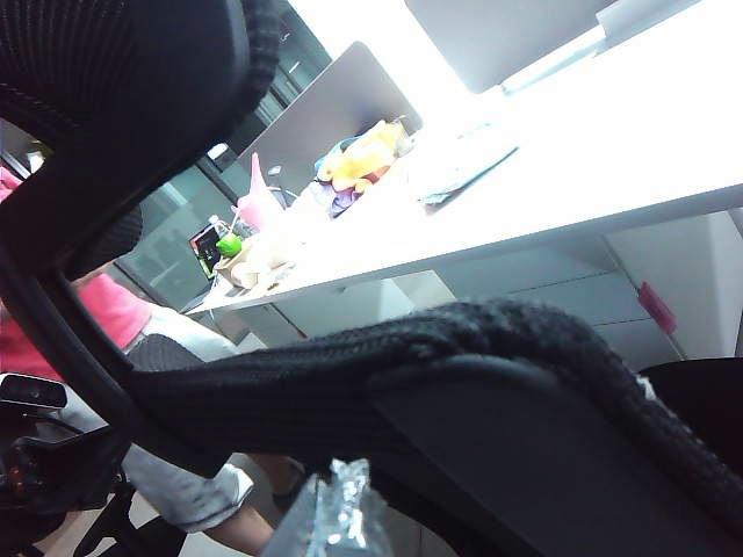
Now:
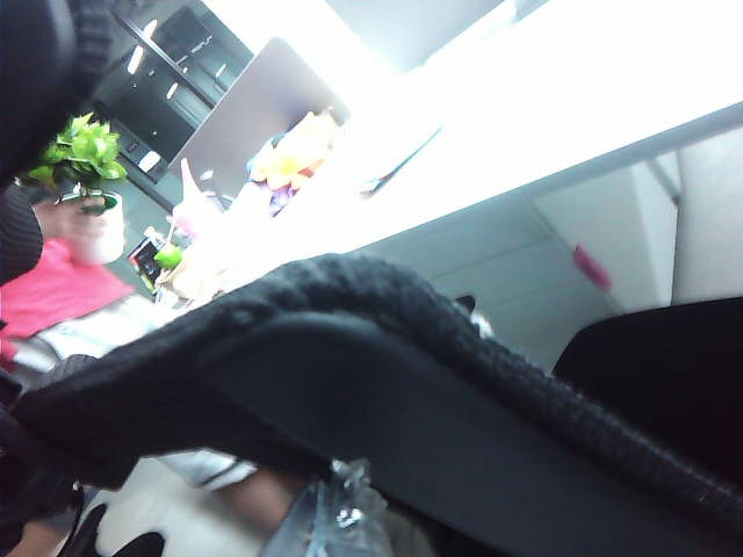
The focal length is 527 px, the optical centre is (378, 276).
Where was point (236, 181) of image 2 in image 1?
[301, 179]
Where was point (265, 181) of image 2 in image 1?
[330, 182]
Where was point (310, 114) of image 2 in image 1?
[381, 122]
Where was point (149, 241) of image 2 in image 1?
[212, 228]
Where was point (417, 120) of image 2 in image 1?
[492, 138]
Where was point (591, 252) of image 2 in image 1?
[658, 291]
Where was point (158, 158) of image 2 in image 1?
[225, 148]
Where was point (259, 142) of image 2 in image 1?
[328, 143]
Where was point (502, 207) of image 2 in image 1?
[576, 237]
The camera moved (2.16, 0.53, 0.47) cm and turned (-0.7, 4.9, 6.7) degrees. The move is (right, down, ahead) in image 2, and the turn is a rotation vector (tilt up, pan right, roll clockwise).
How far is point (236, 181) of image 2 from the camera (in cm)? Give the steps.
In image 1: (301, 179)
Lens distortion: small
Without the rotation = (301, 179) rotated by (0.7, -4.9, -6.7) degrees = (243, 183)
Disparity in x = 243 - 236 = 7 px, too small to triangulate
Estimated depth: about 203.6 cm
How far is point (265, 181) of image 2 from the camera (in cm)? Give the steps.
In image 1: (330, 182)
Lens distortion: small
Without the rotation = (330, 182) rotated by (0.7, -4.9, -6.7) degrees = (273, 183)
Disparity in x = 273 - 265 = 8 px, too small to triangulate
Estimated depth: about 161.7 cm
